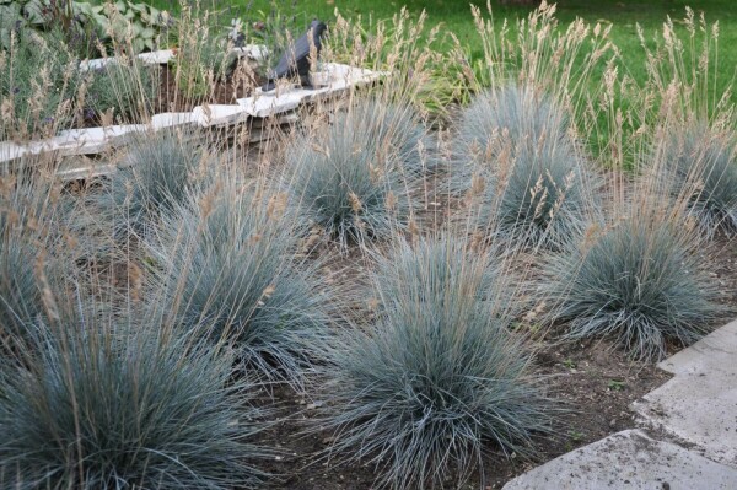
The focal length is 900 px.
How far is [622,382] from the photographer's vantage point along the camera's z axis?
3.63m

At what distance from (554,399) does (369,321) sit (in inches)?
37.6

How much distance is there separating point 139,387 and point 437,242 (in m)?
1.52

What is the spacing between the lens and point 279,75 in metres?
6.83

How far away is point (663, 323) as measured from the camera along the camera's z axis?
395 cm

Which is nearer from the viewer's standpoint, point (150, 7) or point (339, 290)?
point (339, 290)

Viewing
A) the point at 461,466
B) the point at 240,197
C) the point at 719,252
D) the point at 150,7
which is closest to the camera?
the point at 461,466

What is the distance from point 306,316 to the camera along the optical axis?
12.1 ft

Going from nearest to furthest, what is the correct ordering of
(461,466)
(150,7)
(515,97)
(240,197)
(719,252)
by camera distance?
(461,466) < (240,197) < (719,252) < (515,97) < (150,7)

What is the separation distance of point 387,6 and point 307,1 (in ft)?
3.17

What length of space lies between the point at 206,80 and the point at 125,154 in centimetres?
222

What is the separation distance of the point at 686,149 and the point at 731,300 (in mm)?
1260

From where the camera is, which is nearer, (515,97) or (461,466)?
(461,466)

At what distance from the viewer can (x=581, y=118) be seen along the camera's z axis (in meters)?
6.66

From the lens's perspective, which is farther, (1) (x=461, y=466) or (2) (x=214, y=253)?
(2) (x=214, y=253)

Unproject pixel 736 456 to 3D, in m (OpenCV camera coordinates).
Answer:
(1.27, 0.73, 3.11)

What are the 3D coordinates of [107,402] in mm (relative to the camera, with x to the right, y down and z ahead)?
(-755, 455, 2619)

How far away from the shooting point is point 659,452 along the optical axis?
10.1ft

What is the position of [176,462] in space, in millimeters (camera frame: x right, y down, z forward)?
(-578, 654, 2721)

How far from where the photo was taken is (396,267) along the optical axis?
3.68 m

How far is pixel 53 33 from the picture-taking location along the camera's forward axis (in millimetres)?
6391

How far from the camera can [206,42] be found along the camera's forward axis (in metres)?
6.88

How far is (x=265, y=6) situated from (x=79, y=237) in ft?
21.1
